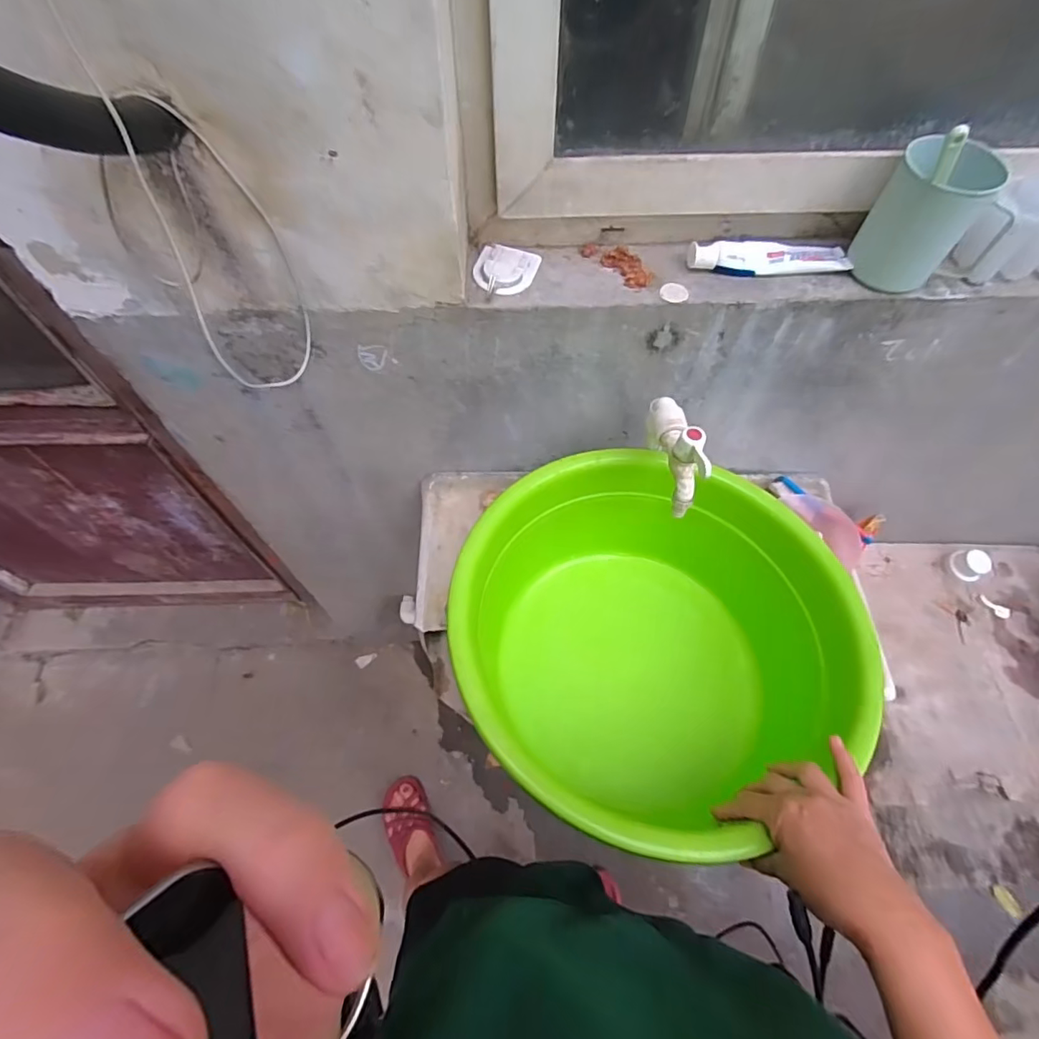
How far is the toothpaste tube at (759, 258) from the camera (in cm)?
55.6
